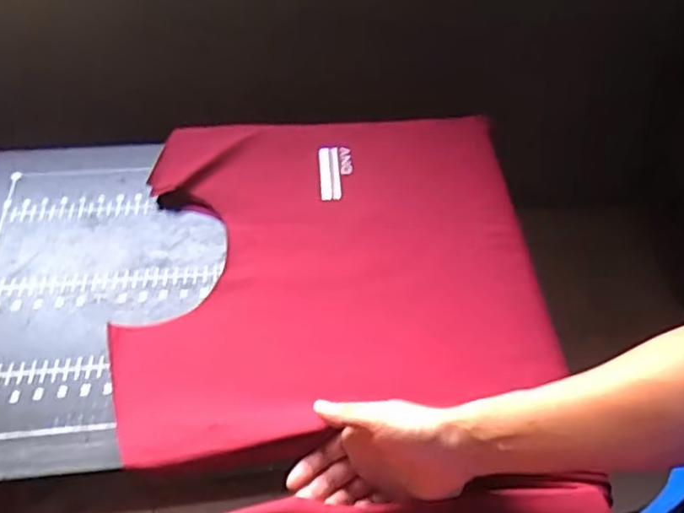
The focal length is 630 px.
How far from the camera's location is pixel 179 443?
1.751 feet

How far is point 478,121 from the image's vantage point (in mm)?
837

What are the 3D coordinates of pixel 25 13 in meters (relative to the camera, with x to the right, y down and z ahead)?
(-0.573, -0.441, 1.192)

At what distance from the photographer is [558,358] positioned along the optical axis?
0.589 meters

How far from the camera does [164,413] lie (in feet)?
1.813

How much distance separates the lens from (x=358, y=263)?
0.667 metres

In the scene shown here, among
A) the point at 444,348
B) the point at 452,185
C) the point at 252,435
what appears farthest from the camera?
the point at 452,185

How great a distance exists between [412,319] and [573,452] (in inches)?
8.28

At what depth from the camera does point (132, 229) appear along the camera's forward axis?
0.717m

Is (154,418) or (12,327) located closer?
(154,418)

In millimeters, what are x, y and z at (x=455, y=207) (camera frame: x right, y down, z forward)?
(130, -56, 720)

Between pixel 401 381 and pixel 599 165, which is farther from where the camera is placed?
pixel 599 165

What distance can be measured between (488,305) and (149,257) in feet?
1.182

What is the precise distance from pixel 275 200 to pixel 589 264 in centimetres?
75.2

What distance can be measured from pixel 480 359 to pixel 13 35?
113.0 cm

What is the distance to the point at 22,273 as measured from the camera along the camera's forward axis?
2.236ft

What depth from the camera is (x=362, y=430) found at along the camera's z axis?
50.0cm

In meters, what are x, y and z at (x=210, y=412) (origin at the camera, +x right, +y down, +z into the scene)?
(-0.112, 0.134, 0.552)

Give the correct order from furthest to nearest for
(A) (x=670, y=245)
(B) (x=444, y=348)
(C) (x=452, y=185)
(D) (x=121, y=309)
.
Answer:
(A) (x=670, y=245) → (C) (x=452, y=185) → (D) (x=121, y=309) → (B) (x=444, y=348)

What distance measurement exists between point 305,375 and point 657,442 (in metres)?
0.292

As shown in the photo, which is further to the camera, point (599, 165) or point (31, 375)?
point (599, 165)

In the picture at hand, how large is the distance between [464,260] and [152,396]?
0.333m

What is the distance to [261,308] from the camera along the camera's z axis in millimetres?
624
